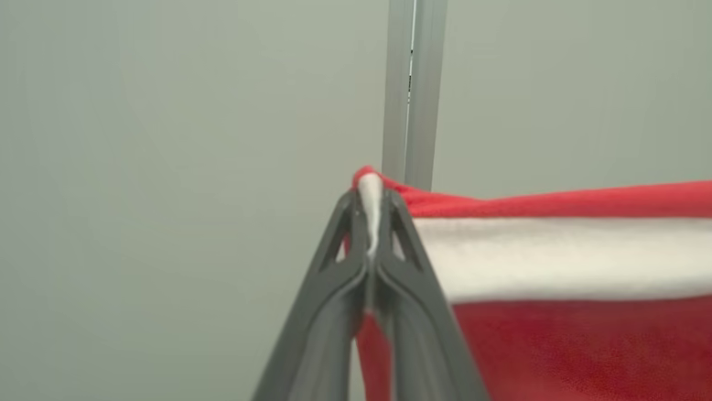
The distance from the camera to point [106, 110] is forty-seven centimetres.
In camera coordinates, point [544, 186] has a depth of sixty-three centimetres.
The depth of the metal post at [424, 20] is fifty-three centimetres.
The camera sees point [14, 205] at a depth of forty-nine centimetres.
The z-distance from the camera to point [465, 44] is fifty-five centimetres.
From the lens, point [279, 188] is about fifty-five centimetres away.
The distance between the lens and point [199, 184] is fifty-three centimetres.
